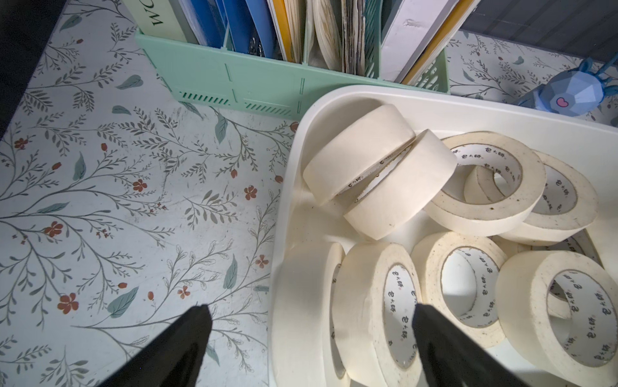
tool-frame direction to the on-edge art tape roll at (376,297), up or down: Down
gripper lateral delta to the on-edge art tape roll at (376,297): Right 5.3 cm
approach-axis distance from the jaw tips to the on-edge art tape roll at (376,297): 5.3 cm
